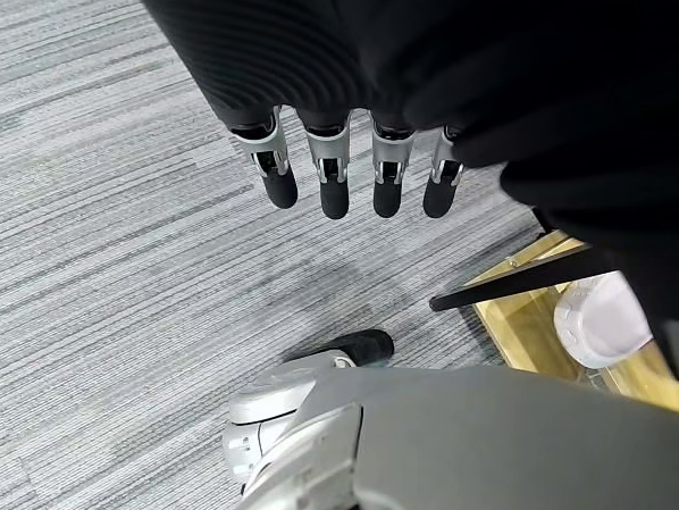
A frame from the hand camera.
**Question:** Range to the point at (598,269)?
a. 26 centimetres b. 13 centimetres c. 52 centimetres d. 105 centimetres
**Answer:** a. 26 centimetres

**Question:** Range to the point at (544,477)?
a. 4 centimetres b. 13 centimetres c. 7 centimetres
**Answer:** c. 7 centimetres

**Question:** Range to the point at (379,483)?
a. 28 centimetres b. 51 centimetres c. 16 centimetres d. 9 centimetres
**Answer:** d. 9 centimetres

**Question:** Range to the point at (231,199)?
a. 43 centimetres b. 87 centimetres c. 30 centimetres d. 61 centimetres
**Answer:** d. 61 centimetres

